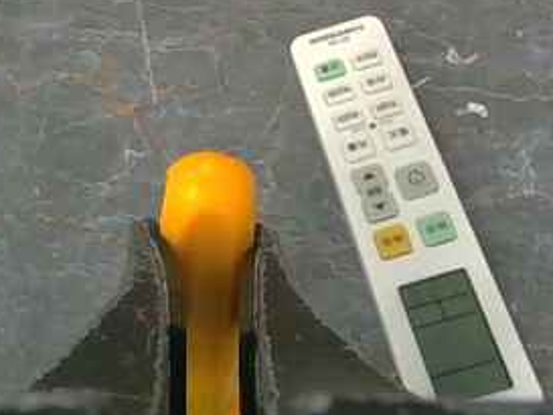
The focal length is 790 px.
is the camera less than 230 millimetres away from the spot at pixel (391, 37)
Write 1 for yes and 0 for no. 0
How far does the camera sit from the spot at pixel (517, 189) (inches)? 11 inches.
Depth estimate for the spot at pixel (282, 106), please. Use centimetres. 30 centimetres.
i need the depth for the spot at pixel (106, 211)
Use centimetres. 29 centimetres.
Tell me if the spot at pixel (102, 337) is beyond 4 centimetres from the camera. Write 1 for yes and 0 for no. 1
